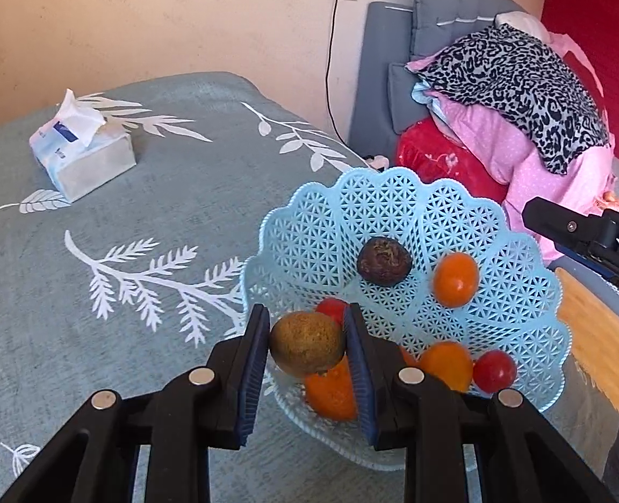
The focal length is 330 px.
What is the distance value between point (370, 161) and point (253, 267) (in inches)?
48.18

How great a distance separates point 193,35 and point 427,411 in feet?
3.933

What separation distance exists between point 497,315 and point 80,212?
1.229ft

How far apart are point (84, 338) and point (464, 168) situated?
133.4 cm

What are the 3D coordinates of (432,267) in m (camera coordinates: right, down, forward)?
(0.099, 0.014, 0.256)

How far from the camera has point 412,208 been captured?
25.8cm

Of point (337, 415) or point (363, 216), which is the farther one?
point (363, 216)

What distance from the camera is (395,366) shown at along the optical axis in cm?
8.5

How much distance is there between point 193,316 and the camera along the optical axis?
21.6 cm

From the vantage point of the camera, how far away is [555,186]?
2.941 ft

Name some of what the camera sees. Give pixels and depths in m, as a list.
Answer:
- grey-green leaf-print cloth (41, 277): 0.209 m
- dark passion fruit (385, 260): 0.231 m
- brown kiwi (307, 342): 0.110 m
- light blue lattice basket (364, 217): 0.256 m
- tissue box (84, 153): 0.257 m

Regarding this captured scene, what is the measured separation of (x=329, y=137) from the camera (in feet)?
1.297

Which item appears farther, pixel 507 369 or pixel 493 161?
pixel 493 161

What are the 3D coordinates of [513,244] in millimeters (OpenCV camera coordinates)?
(159, -3, 223)

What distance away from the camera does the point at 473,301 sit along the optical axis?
0.236 m

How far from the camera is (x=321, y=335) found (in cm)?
11.1

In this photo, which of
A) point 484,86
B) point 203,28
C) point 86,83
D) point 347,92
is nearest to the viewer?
point 86,83

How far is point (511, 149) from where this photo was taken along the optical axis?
0.990 m
